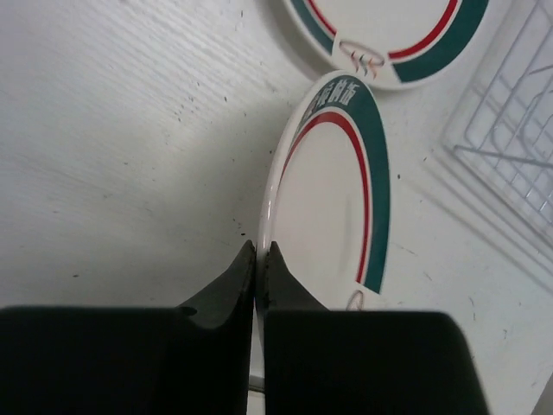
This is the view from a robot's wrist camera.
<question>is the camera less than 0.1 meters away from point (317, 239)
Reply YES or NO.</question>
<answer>NO.</answer>
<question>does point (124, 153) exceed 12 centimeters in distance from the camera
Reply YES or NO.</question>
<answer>YES.</answer>
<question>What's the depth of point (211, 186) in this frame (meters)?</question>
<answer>About 0.238 meters.</answer>
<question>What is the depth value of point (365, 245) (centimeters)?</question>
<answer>About 26.2 centimeters.</answer>
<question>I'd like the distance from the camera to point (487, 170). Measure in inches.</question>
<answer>About 13.4 inches.</answer>
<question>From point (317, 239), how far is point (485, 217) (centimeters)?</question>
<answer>About 23.5 centimeters.</answer>
